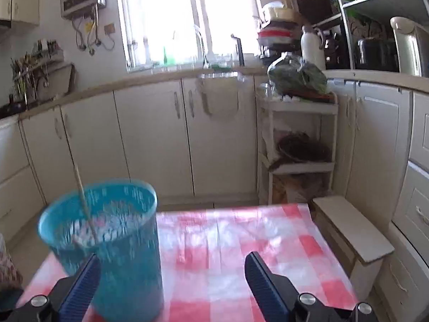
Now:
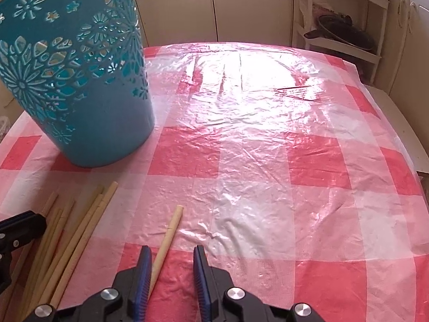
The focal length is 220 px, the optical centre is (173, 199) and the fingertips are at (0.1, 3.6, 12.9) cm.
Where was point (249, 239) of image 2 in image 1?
out of view
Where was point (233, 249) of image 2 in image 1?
out of view
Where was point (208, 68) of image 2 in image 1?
[195, 244]
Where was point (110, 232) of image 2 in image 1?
out of view
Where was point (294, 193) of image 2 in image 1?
out of view
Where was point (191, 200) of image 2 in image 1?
out of view
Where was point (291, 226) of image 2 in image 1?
out of view
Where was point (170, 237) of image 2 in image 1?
out of view
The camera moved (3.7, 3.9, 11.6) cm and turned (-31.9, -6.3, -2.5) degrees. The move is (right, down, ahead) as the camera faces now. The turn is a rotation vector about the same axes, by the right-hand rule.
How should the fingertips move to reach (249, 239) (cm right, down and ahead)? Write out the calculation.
In image 1: out of view, so can't triangulate
Depth by eye ≈ 12.9 cm
Right of the camera ≈ 4.7 cm
Down from the camera ≈ 2.5 cm
From the fingertips = (right, down, depth) - fingertips = (4.7, 2.5, 12.9) - (0.1, 3.6, 12.9) = (4.6, -1.1, 0.0) cm
If I closed now, would that point be between the fingertips? maybe
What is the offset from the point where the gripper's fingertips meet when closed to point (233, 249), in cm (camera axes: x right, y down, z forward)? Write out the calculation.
In image 1: out of view, so can't triangulate
Depth by eye ≈ 12.8 cm
Right of the camera ≈ 3.7 cm
Down from the camera ≈ 3.1 cm
From the fingertips = (right, down, depth) - fingertips = (3.7, 3.1, 12.8) - (0.1, 3.6, 12.9) = (3.6, -0.5, -0.1) cm
If I closed now, would that point be between the fingertips? maybe
